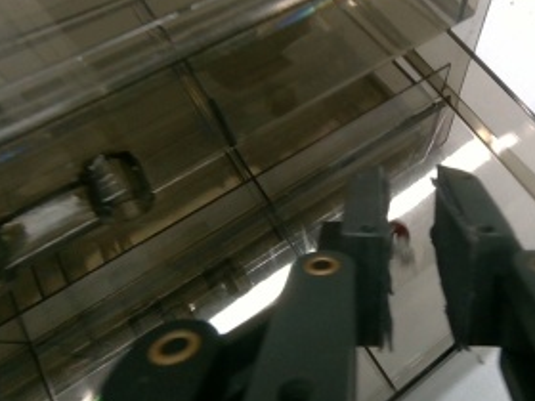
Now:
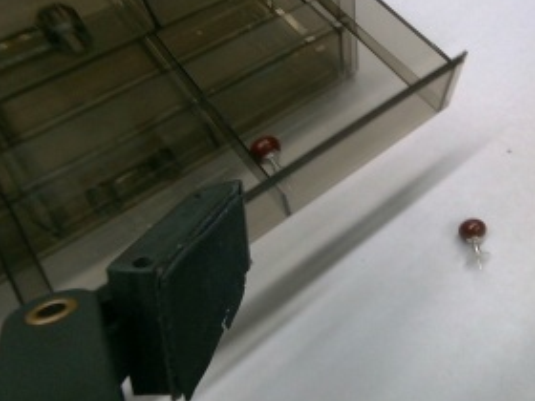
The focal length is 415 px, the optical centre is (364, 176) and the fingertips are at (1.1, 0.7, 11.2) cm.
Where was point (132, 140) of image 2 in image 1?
[190, 257]
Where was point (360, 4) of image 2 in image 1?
[471, 80]
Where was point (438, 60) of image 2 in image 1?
out of view
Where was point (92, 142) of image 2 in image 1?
[144, 268]
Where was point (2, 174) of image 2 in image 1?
[35, 322]
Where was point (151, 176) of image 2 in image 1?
[203, 286]
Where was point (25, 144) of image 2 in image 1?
[75, 284]
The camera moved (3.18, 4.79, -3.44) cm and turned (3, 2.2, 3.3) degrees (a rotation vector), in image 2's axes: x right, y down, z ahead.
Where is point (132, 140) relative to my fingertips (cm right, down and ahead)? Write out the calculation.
In image 1: (190, 257)
Lens distortion: small
Corrected for the turn = (190, 257) rotated by (-3, -2.2, -3.3) degrees = (174, 292)
Disparity in y = 292 - 140 = 152 px
Pixels from centre = 292 - 176 = 116 px
Depth = (focal length × move down - pixels from centre × move ahead) / disparity = (415 × 4.79 - 116 × (-3.44)) / 152 = (1987.85 - (-399.04)) / 152 = 2386.89 / 152 = 15.7 cm
Right of the camera = (x - centre x) × depth / focal length = (132 - 364) × 15.7 / 415 = -8.8 cm
Down from the camera = (y - centre y) × depth / focal length = (140 - 176) × 15.7 / 415 = -1.4 cm
From the fingertips = (right, down, depth) - fingertips = (-8.8, -1.4, 15.7) - (1.1, 0.7, 11.2) = (-9.9, -2.1, 4.5) cm
Would closing now pinch that exact spot? no
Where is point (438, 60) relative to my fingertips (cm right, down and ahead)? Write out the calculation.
In image 1: out of view, so can't triangulate
Depth by eye ≈ 14.7 cm
Right of the camera = (x - centre x) × depth / focal length = (438 - 364) × 14.7 / 415 = 2.6 cm
Down from the camera = (y - centre y) × depth / focal length = (60 - 176) × 14.7 / 415 = -4.1 cm
From the fingertips = (right, down, depth) - fingertips = (2.6, -4.1, 14.7) - (1.1, 0.7, 11.2) = (1.5, -4.8, 3.5) cm
Would closing now pinch that exact spot? no
